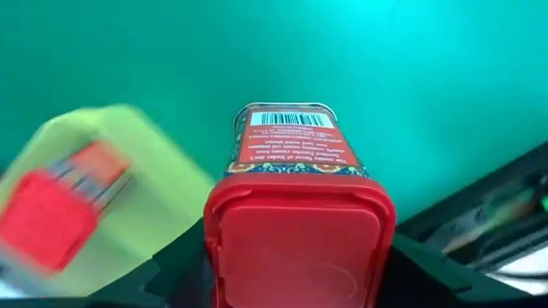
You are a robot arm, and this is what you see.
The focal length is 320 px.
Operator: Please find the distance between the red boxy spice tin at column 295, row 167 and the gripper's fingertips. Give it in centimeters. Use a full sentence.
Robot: From the fingertips, the distance to the red boxy spice tin at column 295, row 167 comes to 3.5 cm.
